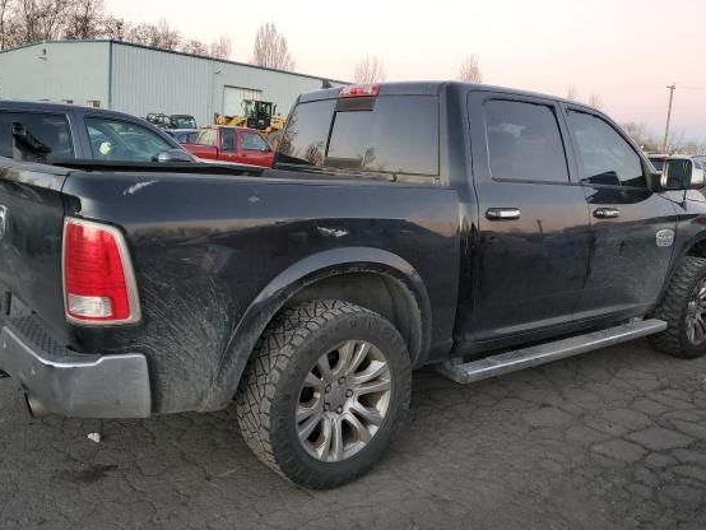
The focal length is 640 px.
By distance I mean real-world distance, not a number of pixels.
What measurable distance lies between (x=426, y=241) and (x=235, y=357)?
3.59ft

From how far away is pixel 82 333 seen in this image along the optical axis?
7.58 ft

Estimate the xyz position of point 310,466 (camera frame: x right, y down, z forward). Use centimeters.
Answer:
(-19, 88, 278)

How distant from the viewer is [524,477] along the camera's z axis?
3102 millimetres

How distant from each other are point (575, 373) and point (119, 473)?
3214 millimetres

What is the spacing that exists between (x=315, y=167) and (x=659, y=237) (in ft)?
8.13

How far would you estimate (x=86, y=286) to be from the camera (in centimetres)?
226

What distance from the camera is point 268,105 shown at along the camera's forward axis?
3577 cm

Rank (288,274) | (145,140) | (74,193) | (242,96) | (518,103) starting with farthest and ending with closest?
1. (242,96)
2. (145,140)
3. (518,103)
4. (288,274)
5. (74,193)

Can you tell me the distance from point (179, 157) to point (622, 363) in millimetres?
4287

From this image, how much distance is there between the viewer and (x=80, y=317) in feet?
7.54

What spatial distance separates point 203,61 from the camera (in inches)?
1597

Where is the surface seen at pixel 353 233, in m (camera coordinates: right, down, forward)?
(0.00, -0.14, 2.82)

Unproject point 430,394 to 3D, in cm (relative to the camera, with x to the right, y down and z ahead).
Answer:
(50, 84, 415)

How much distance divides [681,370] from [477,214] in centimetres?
267

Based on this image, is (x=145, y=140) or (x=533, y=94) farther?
(x=145, y=140)

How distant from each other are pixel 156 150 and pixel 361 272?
4100 millimetres

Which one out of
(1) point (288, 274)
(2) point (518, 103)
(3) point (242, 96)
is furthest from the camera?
(3) point (242, 96)

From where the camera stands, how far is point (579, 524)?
2723 millimetres

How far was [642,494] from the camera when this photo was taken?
3.00 metres

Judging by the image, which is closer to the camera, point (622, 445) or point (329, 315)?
point (329, 315)

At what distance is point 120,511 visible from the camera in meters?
2.64
